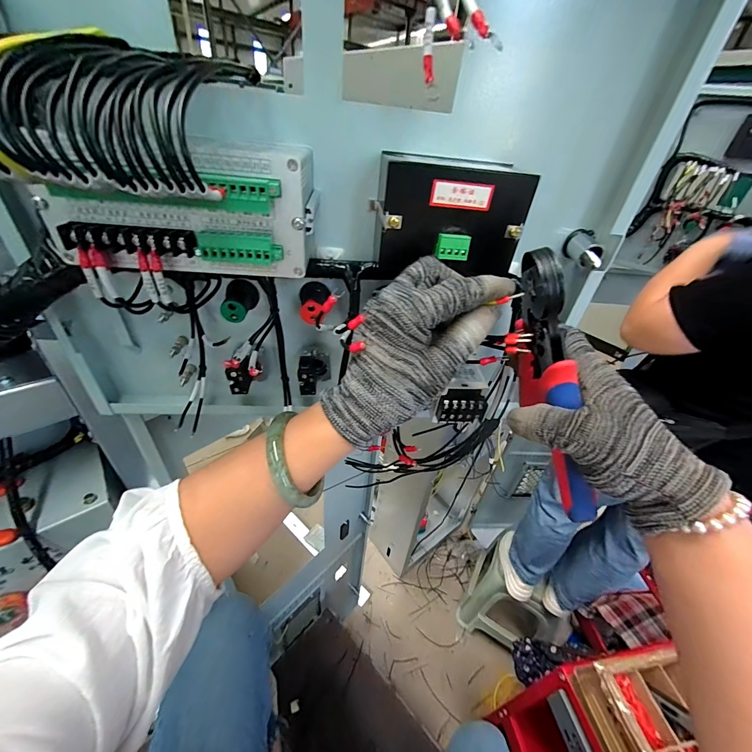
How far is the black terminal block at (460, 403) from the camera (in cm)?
31.0
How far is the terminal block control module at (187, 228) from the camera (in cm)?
19.0
